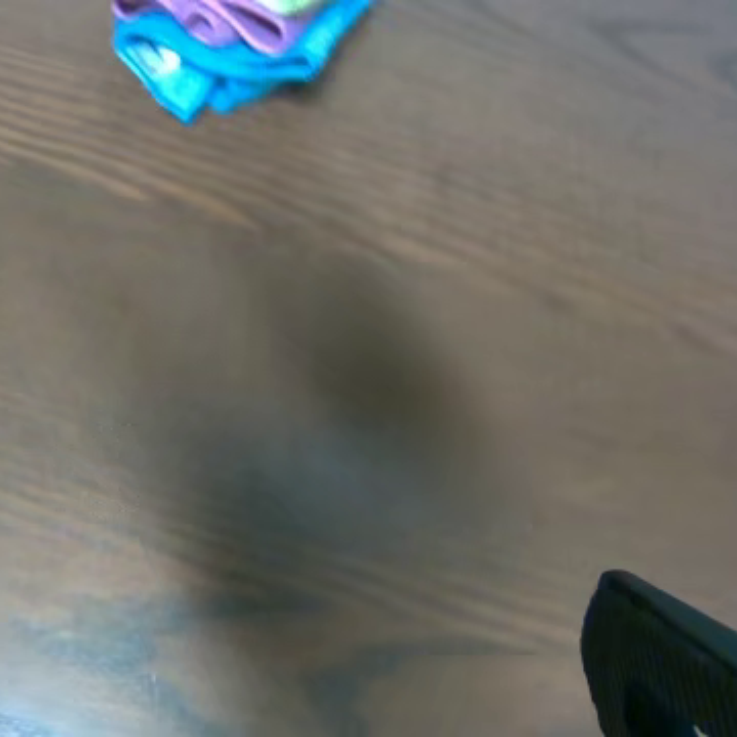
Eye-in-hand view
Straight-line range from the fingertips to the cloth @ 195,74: 34.3 cm.
